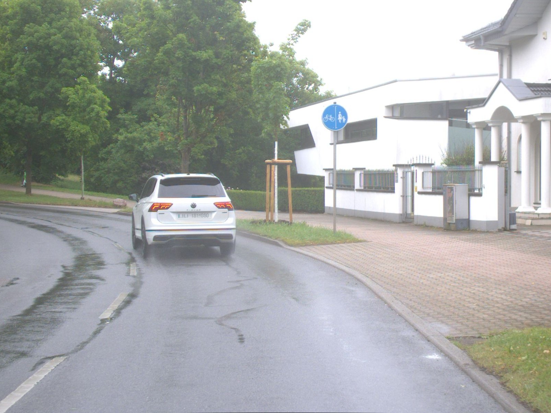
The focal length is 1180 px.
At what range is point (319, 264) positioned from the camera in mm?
19810

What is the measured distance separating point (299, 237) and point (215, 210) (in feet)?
12.8

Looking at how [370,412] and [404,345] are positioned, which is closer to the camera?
[370,412]

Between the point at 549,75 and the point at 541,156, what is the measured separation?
2648 mm

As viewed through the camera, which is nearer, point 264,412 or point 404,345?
point 264,412

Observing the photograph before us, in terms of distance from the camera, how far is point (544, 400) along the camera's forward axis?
7779 mm

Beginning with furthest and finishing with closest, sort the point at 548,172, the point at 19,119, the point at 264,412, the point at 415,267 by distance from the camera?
1. the point at 19,119
2. the point at 548,172
3. the point at 415,267
4. the point at 264,412

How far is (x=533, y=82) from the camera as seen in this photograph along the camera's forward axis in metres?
34.8

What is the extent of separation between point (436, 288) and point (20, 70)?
46.9 metres

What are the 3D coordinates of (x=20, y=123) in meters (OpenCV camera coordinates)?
(-12.77, -4.13, 59.19)

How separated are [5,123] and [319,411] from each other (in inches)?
2106

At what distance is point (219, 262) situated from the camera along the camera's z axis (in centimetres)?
2201

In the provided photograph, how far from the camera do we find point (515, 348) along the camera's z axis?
390 inches

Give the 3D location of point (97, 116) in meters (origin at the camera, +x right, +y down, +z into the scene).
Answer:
(-8.58, -4.31, 57.03)

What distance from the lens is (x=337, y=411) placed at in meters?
7.86

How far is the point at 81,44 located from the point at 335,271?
43.2 m

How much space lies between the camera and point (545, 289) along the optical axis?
47.8 ft

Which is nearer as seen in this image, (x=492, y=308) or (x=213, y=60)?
(x=492, y=308)

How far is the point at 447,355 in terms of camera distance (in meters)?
10.2

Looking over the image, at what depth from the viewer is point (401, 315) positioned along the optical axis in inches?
512

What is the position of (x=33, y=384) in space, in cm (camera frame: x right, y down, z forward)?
(-181, 132, 883)

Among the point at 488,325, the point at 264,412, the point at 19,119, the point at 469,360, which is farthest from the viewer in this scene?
the point at 19,119

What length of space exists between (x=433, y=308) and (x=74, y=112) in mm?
44981
